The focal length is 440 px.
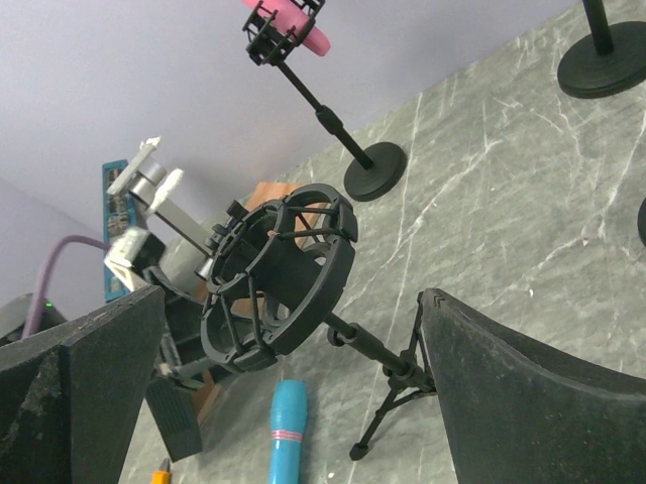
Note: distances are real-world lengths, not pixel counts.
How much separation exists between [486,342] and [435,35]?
2.270 ft

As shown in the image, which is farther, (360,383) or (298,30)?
(360,383)

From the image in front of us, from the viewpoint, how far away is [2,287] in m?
0.841

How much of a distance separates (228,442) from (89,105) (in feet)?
2.089

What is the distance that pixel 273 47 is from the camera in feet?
1.586

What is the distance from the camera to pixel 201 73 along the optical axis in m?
0.736

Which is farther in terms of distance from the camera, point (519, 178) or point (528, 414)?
point (519, 178)

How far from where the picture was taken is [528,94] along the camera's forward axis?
23.56 inches

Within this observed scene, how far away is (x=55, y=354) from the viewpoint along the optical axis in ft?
0.278

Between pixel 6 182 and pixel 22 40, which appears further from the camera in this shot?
pixel 6 182

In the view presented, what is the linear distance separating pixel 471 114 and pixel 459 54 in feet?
0.409

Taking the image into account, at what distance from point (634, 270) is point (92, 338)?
456 mm

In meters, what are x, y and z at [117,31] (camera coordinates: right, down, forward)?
(-0.329, -0.337, 0.683)

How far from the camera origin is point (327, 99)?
0.771m

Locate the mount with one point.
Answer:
(300, 243)

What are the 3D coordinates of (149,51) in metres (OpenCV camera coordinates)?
(-0.286, -0.314, 0.707)

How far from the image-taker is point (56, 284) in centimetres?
93.2

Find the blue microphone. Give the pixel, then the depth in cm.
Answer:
[284,435], 50.4 cm

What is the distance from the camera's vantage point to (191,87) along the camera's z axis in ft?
2.482
